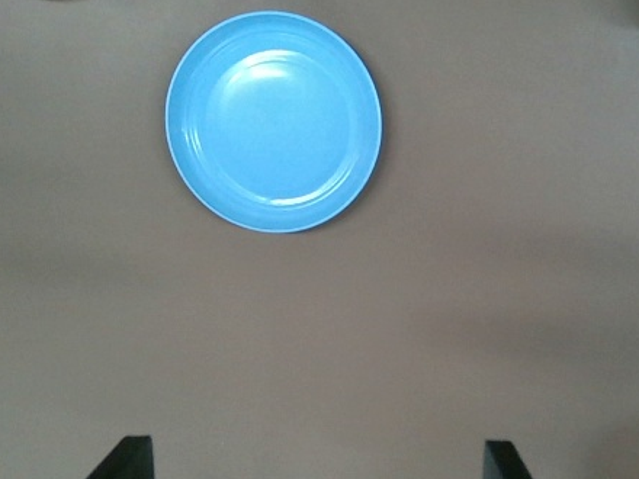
measured depth of the blue plate @ (273,119) (m): 0.535
the point at (366,196) distance to camera (m): 0.547
distance camera to the point at (628,208) (m): 0.520
camera depth of the point at (337,230) (m): 0.558
